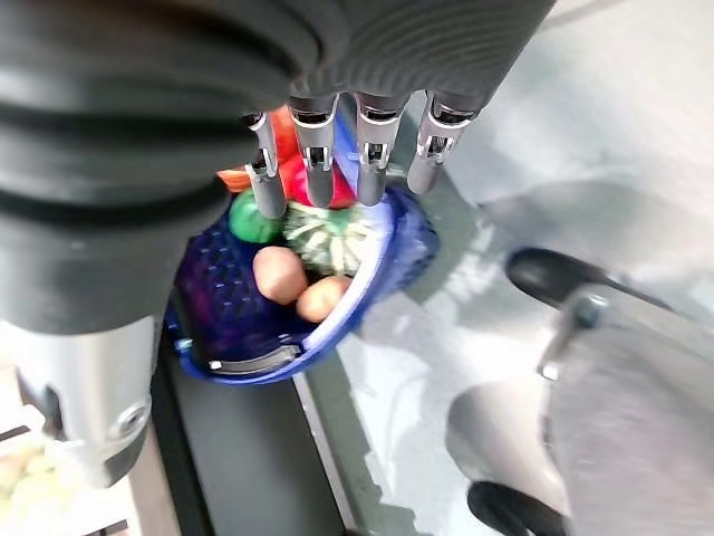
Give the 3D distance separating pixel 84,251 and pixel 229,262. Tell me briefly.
About 47.9 cm apart.
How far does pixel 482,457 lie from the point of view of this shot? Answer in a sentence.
I'd estimate 61.2 cm.
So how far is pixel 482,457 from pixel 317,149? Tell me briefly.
Approximately 63.2 cm.
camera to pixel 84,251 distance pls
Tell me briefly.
Estimated at 4.7 cm.
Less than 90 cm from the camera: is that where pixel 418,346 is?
Yes
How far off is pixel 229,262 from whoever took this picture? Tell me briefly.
50.9 cm from the camera.
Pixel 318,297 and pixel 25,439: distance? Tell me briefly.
Approximately 38.1 cm.
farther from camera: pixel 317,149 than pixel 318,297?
No
